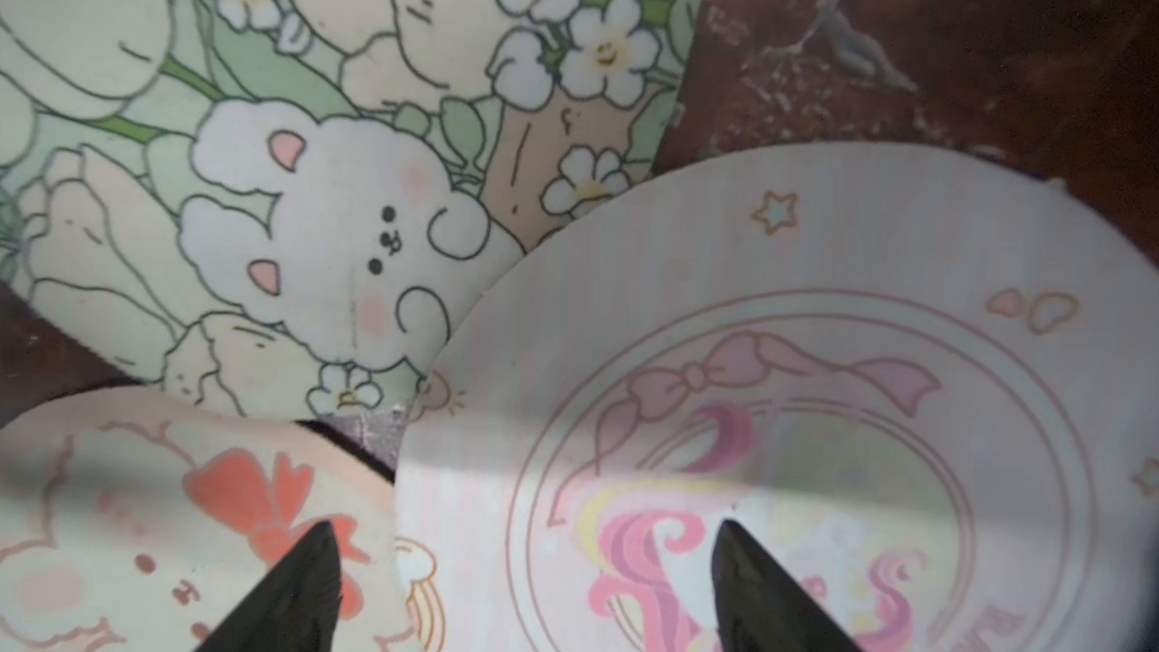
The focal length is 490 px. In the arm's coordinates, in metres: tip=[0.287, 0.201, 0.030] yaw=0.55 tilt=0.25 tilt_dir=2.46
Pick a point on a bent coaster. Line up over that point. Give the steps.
Bent coaster: at (849, 345)
Spot straight below the gripper: (532, 473)
Gap right in the image ~ 0.066 m
Gap up in the image ~ 0.033 m
Image right, in the arm's axes = (cos(yaw), sin(yaw)) = (cos(0.55), sin(0.55)) = (0.853, 0.523)
Image up, in the arm's axes = (-sin(yaw), cos(yaw)) = (-0.523, 0.853)
Move = gap right * image right + gap up * image up = 0.066 * (0.853, 0.523) + 0.033 * (-0.523, 0.853) = (0.039, 0.063) m
Goal = tip + move = (0.287, 0.201) + (0.039, 0.063) = (0.326, 0.264) m
Distance to move = sqrt(0.039**2 + 0.063**2) = 0.074 m
Lined up before the move (within 0.02 m)? 0.074 >= 0.02, so no
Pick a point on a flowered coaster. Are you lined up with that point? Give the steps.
Flowered coaster: at (252, 83)
Spot straight below the gripper: (532, 473)
Gap right in the image ~ -0.058 m
Gap up in the image ~ 0.083 m
Image right, in the arm's axes = (cos(yaw), sin(yaw)) = (cos(0.55), sin(0.55)) = (0.853, 0.523)
Image up, in the arm's axes = (-sin(yaw), cos(yaw)) = (-0.523, 0.853)
Move = gap right * image right + gap up * image up = -0.058 * (0.853, 0.523) + 0.083 * (-0.523, 0.853) = (-0.093, 0.040) m
Goal = tip + move = (0.287, 0.201) + (-0.093, 0.040) = (0.194, 0.241) m
Distance to move = sqrt((-0.093)**2 + 0.040**2) = 0.101 m
Lined up (within 0.02 m)? 0.101 >= 0.02, so no
